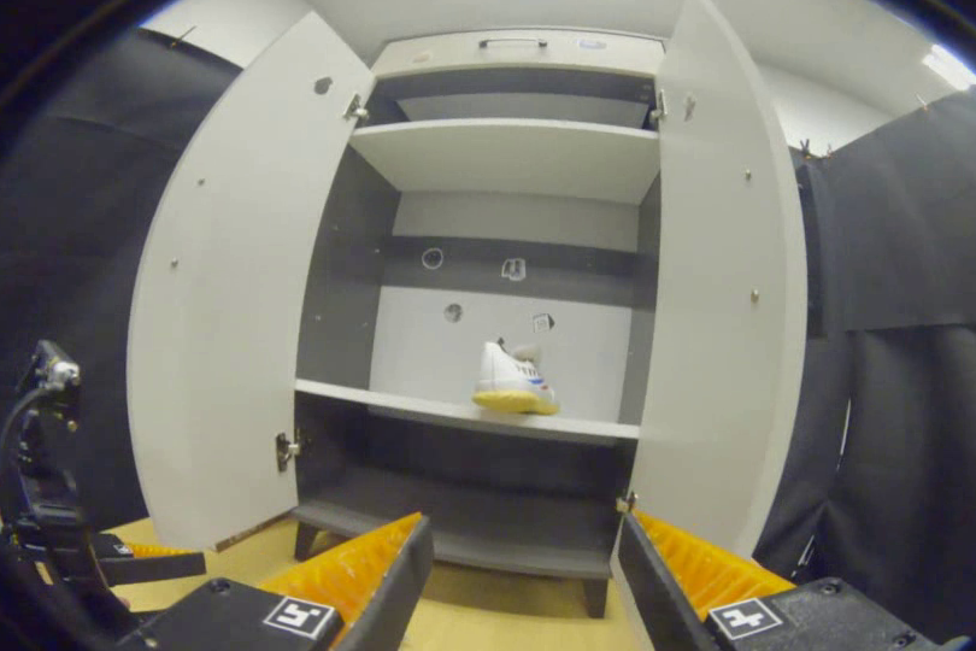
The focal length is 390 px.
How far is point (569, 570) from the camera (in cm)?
40.5
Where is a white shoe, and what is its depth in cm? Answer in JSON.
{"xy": [511, 383], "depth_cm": 43.7}
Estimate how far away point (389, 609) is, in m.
0.087
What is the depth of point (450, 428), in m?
0.708
